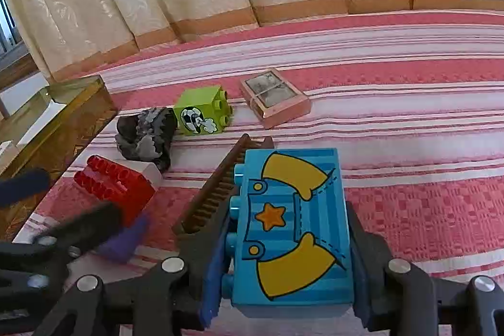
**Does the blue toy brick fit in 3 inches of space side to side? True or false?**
True.

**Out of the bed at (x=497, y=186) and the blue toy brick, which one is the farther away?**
The bed.

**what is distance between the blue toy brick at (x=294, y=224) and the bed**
5.5 inches.

